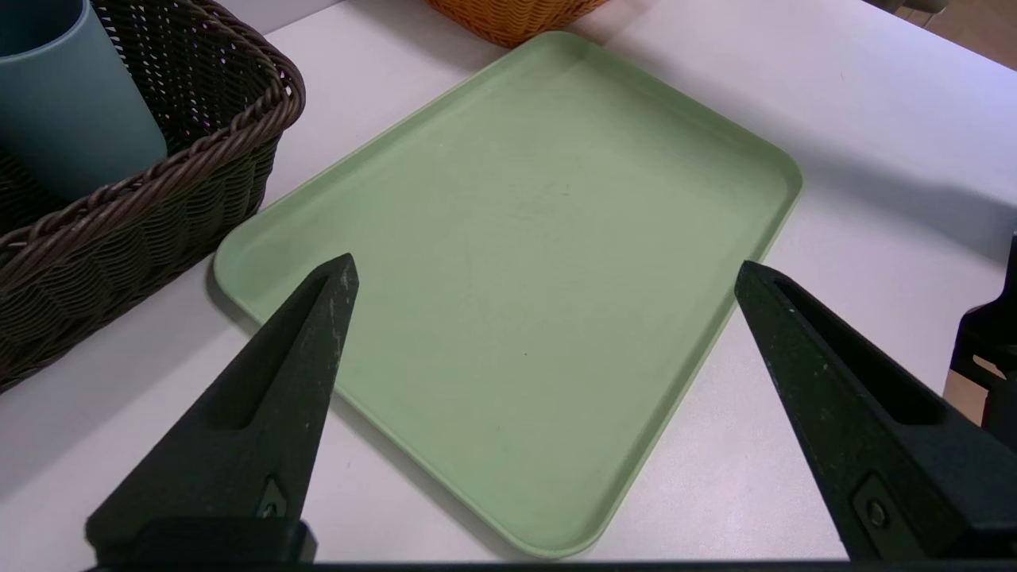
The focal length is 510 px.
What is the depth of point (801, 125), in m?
0.473
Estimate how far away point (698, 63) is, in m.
0.504
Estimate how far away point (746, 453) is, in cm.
29.2
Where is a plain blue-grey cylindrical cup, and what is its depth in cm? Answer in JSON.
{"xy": [79, 129], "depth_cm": 25.2}
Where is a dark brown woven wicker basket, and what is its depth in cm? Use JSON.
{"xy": [93, 251], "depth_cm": 22.1}
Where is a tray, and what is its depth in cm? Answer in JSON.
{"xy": [552, 213], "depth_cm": 36.8}
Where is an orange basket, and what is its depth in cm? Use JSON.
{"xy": [506, 22], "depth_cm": 44.8}
